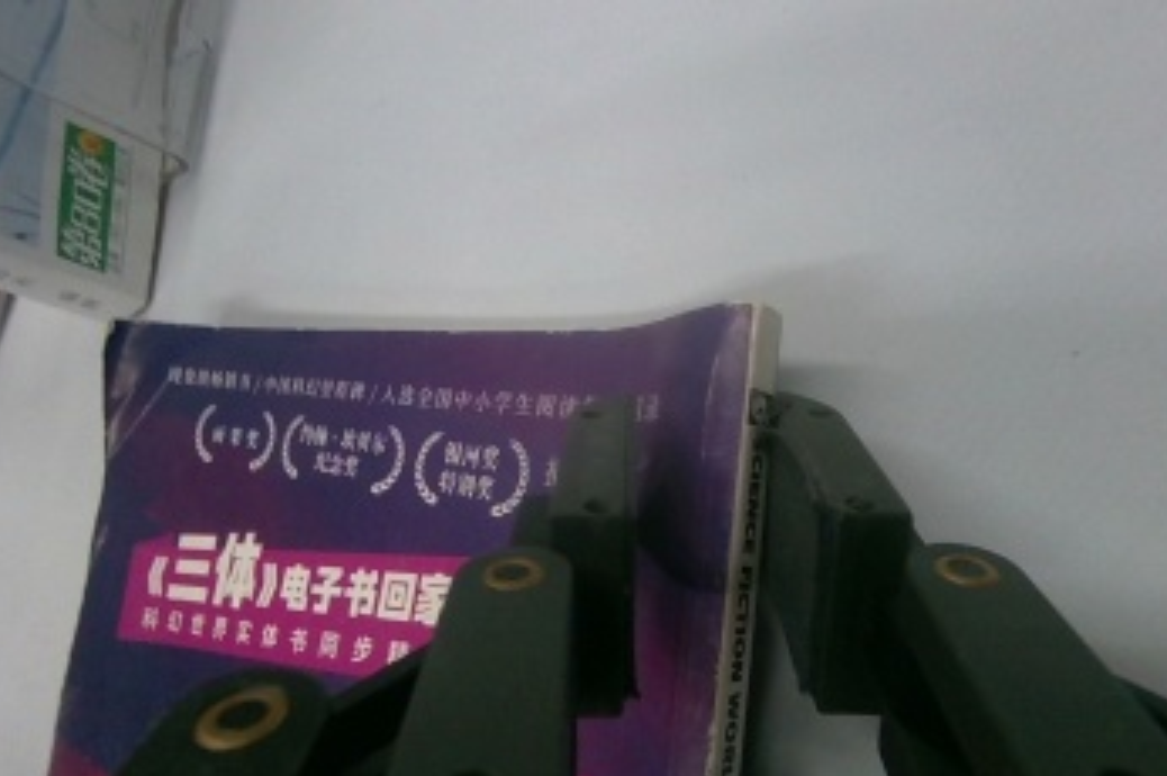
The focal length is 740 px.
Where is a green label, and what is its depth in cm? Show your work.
Position in the image: (89, 153)
Edge pixels: (81, 263), (92, 132)
Size in the image = sqrt((92 - 81)**2 + (263 - 132)**2) = 131 px
Real size ~ 4.2 cm
Distance = focal length * real size / size in the image = 740 * 4.2 / 131 = 23.7 cm
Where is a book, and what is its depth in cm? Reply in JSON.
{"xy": [332, 457], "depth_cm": 15.1}
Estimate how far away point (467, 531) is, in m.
0.115
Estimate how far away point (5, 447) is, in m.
0.276
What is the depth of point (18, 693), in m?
0.230
